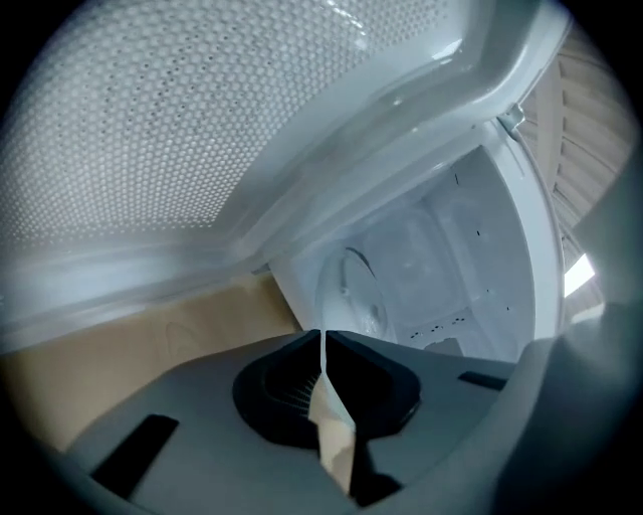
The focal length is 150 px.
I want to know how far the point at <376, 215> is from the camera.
It's 11.1 in away.

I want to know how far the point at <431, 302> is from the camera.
It's 11.9 in away.

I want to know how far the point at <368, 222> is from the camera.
It's 11.7 in away.

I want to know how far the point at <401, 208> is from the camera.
It's 11.2 in away.

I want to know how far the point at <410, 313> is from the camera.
It's 12.9 in away.

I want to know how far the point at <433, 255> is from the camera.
It's 11.3 in away.

